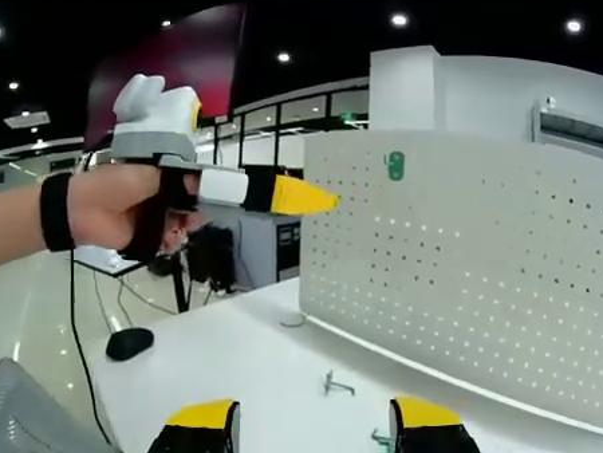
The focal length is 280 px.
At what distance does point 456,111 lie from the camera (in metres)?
2.38

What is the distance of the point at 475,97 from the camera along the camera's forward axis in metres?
2.21

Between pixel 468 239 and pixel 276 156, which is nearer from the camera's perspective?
pixel 468 239

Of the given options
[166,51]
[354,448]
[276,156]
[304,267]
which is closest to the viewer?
[354,448]

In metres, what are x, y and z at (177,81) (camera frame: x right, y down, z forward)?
(-0.313, -0.382, 0.607)

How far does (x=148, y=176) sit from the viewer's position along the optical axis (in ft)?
0.61

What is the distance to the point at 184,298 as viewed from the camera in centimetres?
89.3

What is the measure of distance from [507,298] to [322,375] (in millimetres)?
294

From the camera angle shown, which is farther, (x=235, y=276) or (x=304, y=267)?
(x=235, y=276)

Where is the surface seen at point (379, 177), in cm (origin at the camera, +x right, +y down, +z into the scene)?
(12.0, -7.8, 42.5)

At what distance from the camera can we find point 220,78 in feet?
1.92

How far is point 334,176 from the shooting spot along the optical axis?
48.7 centimetres

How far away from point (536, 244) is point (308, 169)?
40.1cm

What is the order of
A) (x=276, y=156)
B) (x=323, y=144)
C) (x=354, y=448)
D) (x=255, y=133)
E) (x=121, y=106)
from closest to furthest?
(x=121, y=106), (x=354, y=448), (x=323, y=144), (x=276, y=156), (x=255, y=133)

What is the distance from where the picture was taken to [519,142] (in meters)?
0.27

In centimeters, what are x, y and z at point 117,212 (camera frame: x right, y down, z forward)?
(-14.1, -1.6, 18.5)

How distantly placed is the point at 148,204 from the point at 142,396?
0.29 meters

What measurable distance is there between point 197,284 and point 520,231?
2.83m

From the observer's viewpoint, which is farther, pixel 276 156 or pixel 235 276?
pixel 276 156

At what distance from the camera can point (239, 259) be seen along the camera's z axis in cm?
270.0

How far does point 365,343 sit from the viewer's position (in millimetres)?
474

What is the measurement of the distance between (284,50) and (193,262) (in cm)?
297.1

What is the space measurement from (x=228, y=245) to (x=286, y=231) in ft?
2.06
